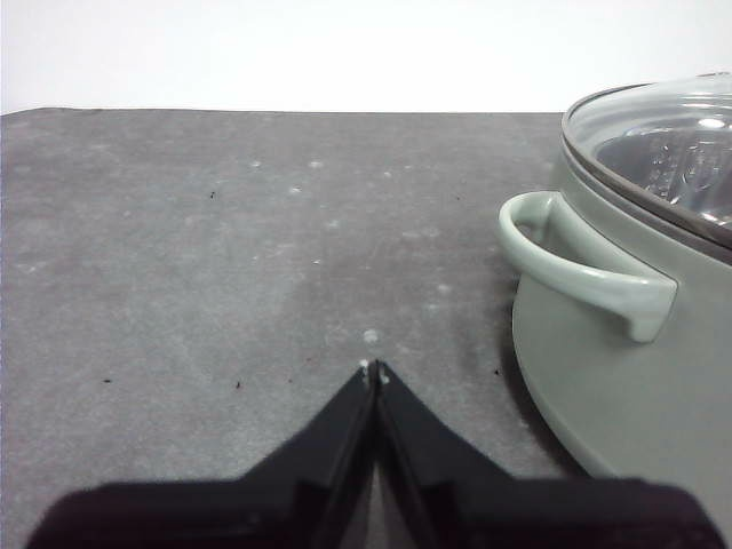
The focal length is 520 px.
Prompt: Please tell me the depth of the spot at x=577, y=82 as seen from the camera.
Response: 72.8 cm

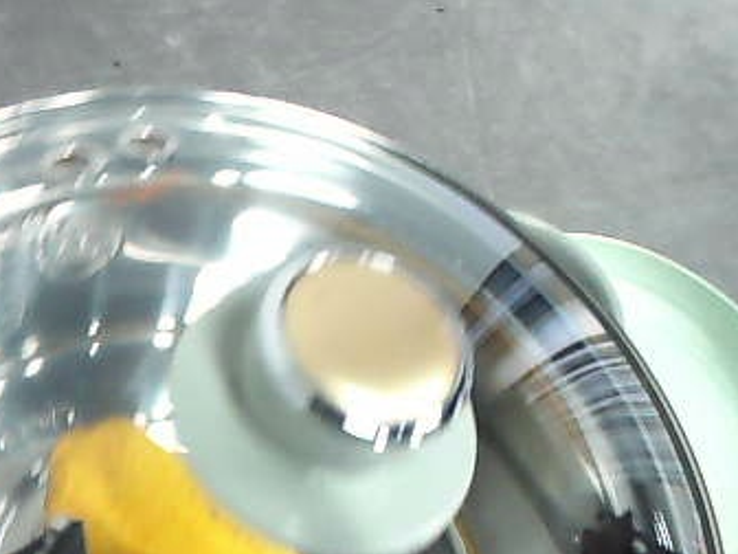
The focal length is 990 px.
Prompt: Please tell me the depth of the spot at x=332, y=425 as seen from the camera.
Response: 18.8 cm

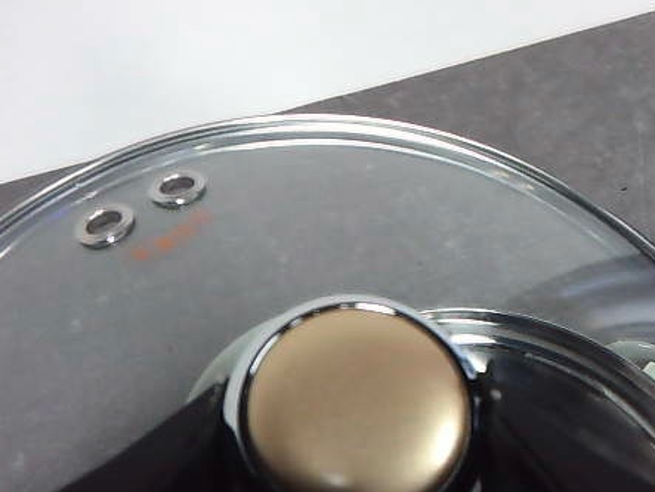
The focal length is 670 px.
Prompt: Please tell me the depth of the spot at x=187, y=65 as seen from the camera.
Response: 70.7 cm

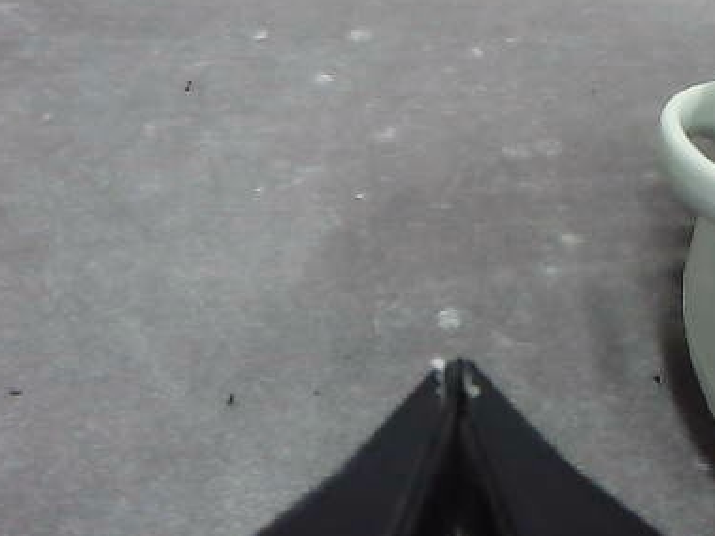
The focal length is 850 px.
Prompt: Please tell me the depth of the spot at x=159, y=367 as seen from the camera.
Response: 31.7 cm

